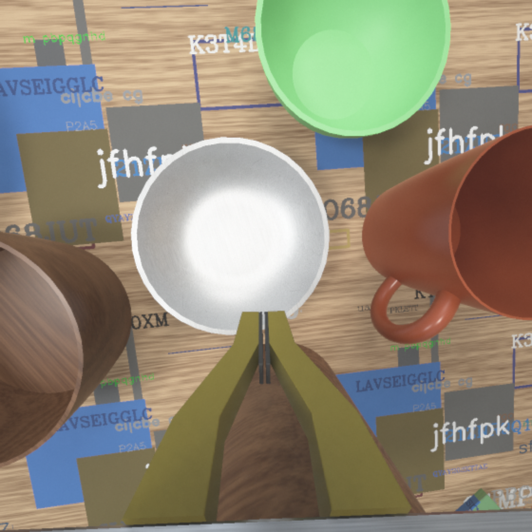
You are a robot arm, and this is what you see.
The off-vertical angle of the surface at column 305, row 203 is 38°.
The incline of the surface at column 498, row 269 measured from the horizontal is 88°.
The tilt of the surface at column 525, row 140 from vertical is 0°.
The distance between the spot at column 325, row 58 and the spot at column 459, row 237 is 16 centimeters.
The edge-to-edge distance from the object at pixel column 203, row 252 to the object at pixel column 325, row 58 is 2 centimeters.
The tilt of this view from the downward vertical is 7°.
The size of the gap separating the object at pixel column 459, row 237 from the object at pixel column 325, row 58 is 3 centimeters.
